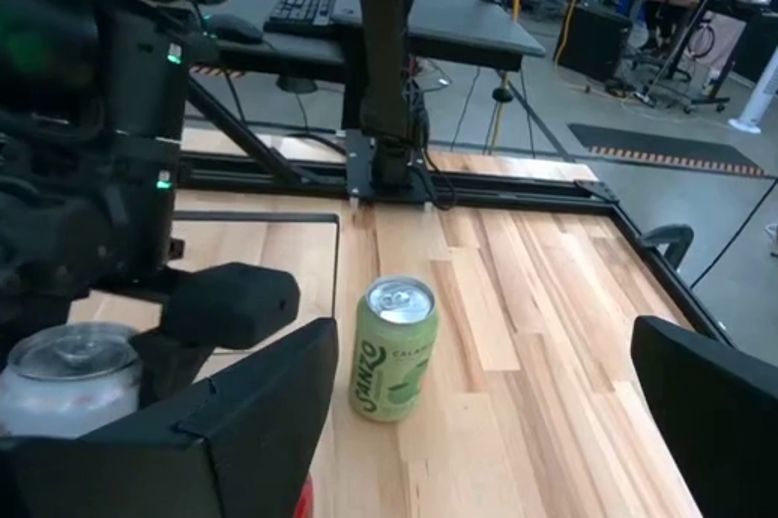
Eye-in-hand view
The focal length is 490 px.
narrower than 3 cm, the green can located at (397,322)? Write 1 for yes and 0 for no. 0
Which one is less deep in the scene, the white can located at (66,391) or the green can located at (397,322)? white can
